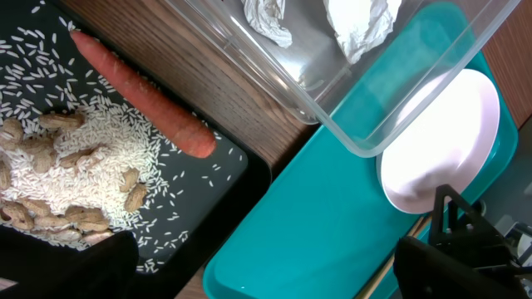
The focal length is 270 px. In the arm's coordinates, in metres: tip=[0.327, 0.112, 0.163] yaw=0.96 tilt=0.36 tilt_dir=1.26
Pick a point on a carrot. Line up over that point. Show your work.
Carrot: at (178, 124)
Where the gripper would land: (207, 134)
Offset right in the picture ≈ -0.021 m
Offset up in the picture ≈ 0.010 m
Picture right, in the arm's axes = (cos(yaw), sin(yaw)) = (cos(0.96), sin(0.96)) = (0.574, 0.819)
Picture up, in the arm's axes = (-sin(yaw), cos(yaw)) = (-0.819, 0.574)
Move = offset right × picture right + offset up × picture up = -0.021 × (0.574, 0.819) + 0.010 × (-0.819, 0.574) = (-0.020, -0.011) m
Target = tip + move = (0.327, 0.112) + (-0.020, -0.011) = (0.307, 0.101) m
Length of the move = √((-0.020)² + (-0.011)²) = 0.023 m
Lined up already (within 0.02 m)? 0.023 ≥ 0.02, so no
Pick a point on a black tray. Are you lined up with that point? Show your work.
Black tray: at (36, 256)
Where the gripper would land: (207, 134)
Offset right in the picture ≈ -0.148 m
Offset up in the picture ≈ -0.101 m
Picture right, in the arm's axes = (cos(yaw), sin(yaw)) = (cos(0.96), sin(0.96)) = (0.574, 0.819)
Picture up, in the arm's axes = (-sin(yaw), cos(yaw)) = (-0.819, 0.574)
Move = offset right × picture right + offset up × picture up = -0.148 × (0.574, 0.819) + (-0.101) × (-0.819, 0.574) = (-0.002, -0.179) m
Target = tip + move = (0.327, 0.112) + (-0.002, -0.179) = (0.325, -0.067) m
Length of the move = √((-0.002)² + (-0.179)²) = 0.179 m
Lined up (within 0.02 m)? 0.179 ≥ 0.02, so no
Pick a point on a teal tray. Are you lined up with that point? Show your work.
Teal tray: at (307, 248)
Where the gripper would land: (207, 134)
Offset right in the picture ≈ 0.119 m
Offset up in the picture ≈ -0.170 m
Picture right, in the arm's axes = (cos(yaw), sin(yaw)) = (cos(0.96), sin(0.96)) = (0.574, 0.819)
Picture up, in the arm's axes = (-sin(yaw), cos(yaw)) = (-0.819, 0.574)
Move = offset right × picture right + offset up × picture up = 0.119 × (0.574, 0.819) + (-0.170) × (-0.819, 0.574) = (0.208, 0.000) m
Target = tip + move = (0.327, 0.112) + (0.208, 0.000) = (0.535, 0.112) m
Length of the move = √(0.208² + 0.000²) = 0.208 m
Lined up (within 0.02 m)? 0.208 ≥ 0.02, so no
